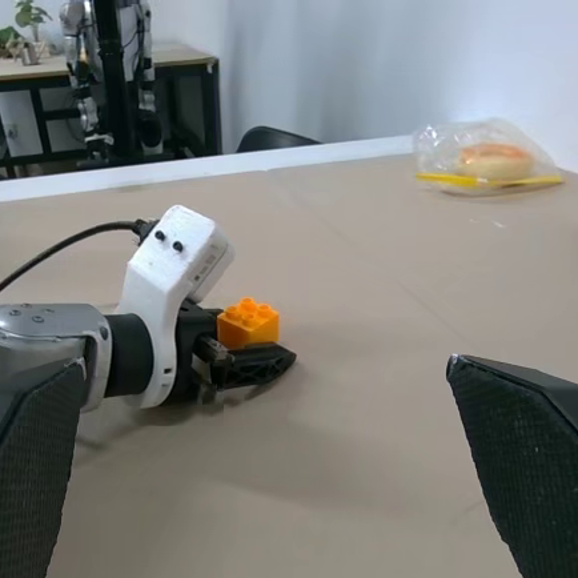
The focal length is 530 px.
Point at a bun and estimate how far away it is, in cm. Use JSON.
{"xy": [509, 163], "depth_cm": 66.0}
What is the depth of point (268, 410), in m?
0.323
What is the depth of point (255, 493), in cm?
27.0
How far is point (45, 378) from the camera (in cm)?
8.2
